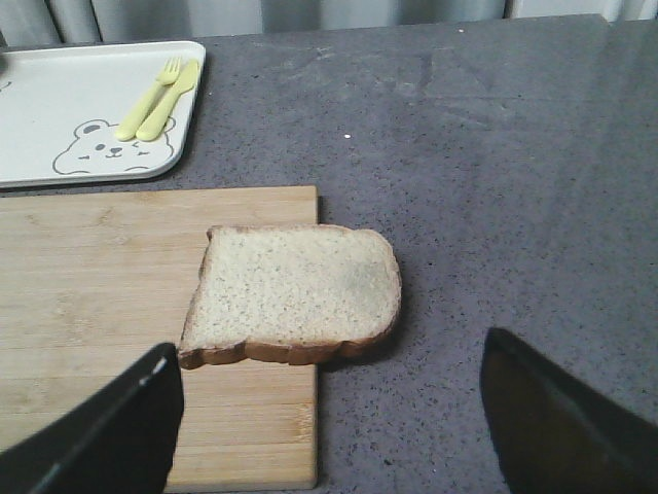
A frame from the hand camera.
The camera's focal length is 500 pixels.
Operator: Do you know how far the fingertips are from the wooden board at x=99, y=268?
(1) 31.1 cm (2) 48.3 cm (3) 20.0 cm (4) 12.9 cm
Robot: (1) 31.1 cm
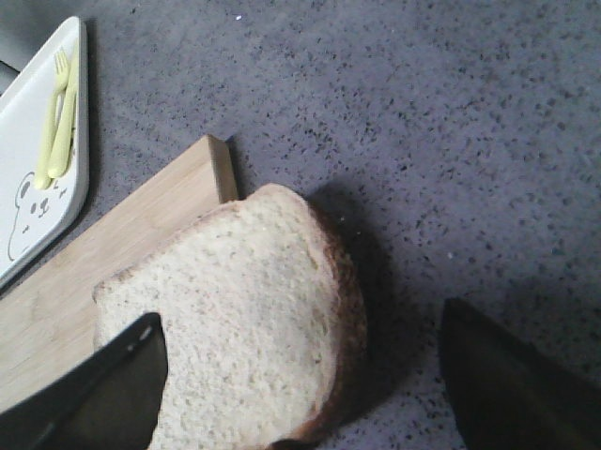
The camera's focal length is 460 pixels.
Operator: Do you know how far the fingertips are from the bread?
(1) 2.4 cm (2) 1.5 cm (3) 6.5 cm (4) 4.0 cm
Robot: (3) 6.5 cm
